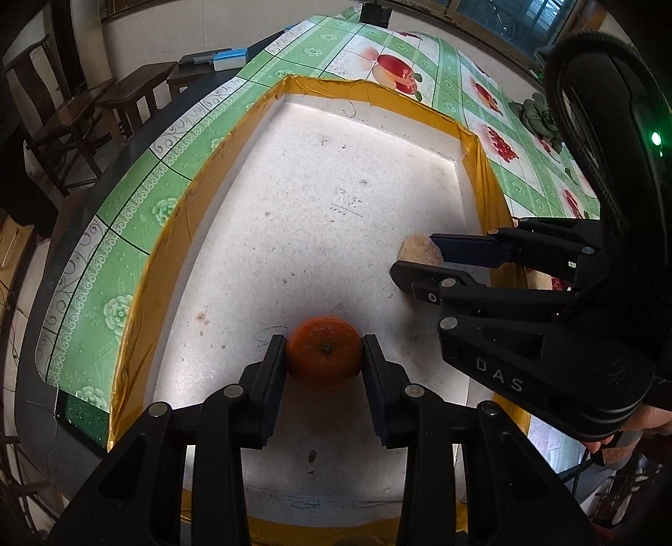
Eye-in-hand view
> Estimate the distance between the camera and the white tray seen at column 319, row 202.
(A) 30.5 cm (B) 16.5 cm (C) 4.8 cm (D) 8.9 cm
B
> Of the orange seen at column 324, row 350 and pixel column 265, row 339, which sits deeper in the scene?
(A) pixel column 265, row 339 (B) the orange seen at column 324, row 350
A
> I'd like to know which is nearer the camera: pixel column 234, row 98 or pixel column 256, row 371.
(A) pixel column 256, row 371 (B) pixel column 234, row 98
A
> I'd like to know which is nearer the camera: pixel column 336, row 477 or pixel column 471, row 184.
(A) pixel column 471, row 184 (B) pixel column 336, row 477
B
